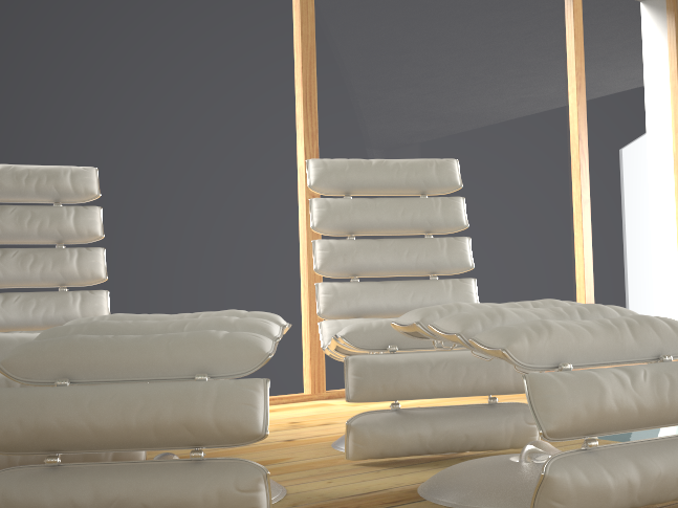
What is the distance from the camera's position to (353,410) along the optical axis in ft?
12.7

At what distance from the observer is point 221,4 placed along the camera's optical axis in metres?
4.21

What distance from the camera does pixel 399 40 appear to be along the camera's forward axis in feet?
15.6

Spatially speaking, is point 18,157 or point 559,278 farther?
point 559,278

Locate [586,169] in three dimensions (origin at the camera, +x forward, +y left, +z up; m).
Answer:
(5.42, -1.47, 0.50)

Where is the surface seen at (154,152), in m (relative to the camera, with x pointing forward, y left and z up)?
(3.99, 0.77, 0.43)

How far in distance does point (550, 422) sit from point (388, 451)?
35.6 inches

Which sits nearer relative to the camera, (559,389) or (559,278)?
(559,389)

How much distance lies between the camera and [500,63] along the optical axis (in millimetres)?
5120

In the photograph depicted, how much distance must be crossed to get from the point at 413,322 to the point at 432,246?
1.15 metres

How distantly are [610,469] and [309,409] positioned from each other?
235cm

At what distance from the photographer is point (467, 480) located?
2.04m

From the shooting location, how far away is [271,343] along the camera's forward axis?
2.03 metres

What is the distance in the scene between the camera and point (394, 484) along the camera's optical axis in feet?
7.39

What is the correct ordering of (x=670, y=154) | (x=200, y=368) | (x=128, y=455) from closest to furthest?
(x=200, y=368)
(x=128, y=455)
(x=670, y=154)

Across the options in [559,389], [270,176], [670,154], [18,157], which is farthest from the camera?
[670,154]

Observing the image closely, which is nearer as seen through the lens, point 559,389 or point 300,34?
point 559,389

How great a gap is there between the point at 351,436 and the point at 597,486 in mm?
928

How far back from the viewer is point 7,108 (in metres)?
3.68

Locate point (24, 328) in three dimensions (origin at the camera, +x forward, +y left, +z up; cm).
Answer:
(313, 102, -24)

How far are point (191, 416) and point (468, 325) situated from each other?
0.60 m

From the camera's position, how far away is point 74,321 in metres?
2.31

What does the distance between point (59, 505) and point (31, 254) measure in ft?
5.04
